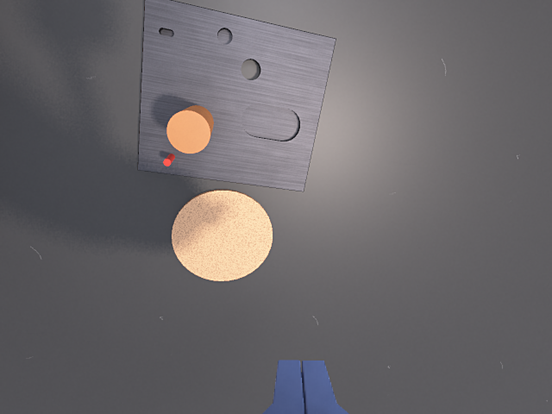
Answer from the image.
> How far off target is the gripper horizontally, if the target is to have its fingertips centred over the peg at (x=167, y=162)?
~98 mm
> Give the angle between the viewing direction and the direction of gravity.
~22 deg
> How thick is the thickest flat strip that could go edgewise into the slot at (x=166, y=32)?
~5 mm
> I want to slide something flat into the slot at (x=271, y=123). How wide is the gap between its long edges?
~26 mm
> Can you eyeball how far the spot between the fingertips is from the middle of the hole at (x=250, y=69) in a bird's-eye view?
~131 mm
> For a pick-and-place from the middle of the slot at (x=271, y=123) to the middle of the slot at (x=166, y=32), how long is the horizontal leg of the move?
~95 mm
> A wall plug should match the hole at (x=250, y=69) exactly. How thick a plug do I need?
~15 mm
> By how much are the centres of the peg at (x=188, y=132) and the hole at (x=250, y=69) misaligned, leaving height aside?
~56 mm
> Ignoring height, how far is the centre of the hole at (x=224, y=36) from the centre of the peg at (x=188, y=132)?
~63 mm
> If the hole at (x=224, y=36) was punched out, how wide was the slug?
~11 mm
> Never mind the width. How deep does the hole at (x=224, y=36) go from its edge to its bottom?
~7 mm
